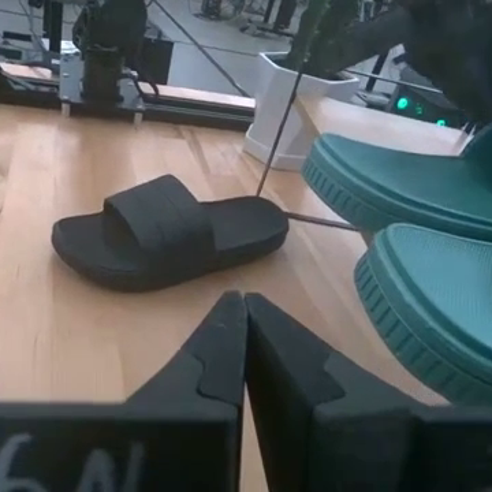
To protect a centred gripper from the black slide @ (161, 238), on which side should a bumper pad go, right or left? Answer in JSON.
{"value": "left"}

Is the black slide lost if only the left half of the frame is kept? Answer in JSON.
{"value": "no"}

